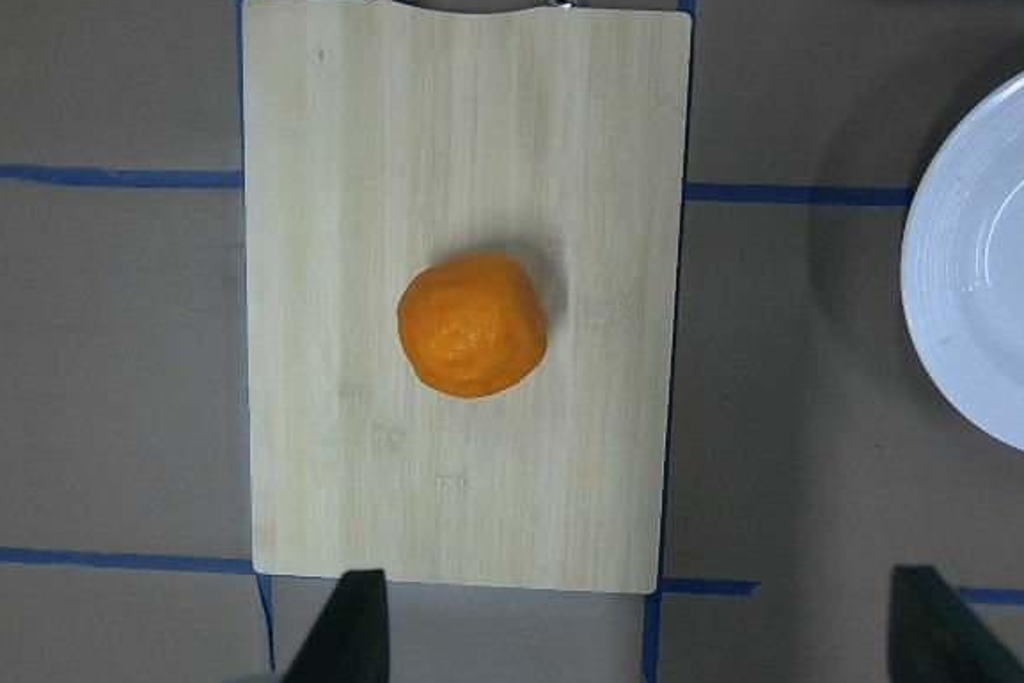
(1) Is the breadth of the orange smaller than 11 cm?
Solution: Yes
